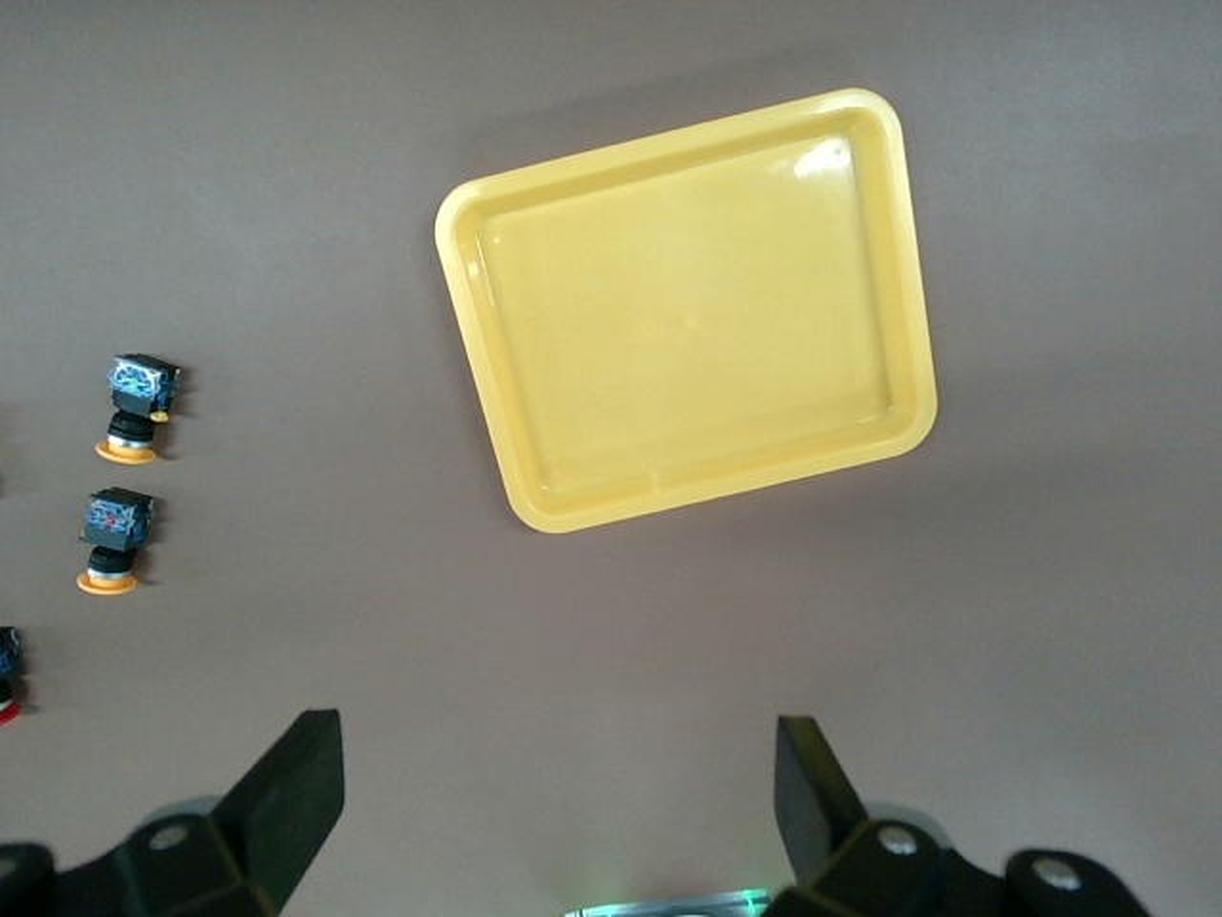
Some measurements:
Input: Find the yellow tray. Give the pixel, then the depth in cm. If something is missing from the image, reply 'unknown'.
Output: (x=688, y=306), 55.6 cm
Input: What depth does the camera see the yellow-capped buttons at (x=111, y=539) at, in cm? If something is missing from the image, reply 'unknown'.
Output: 56.5
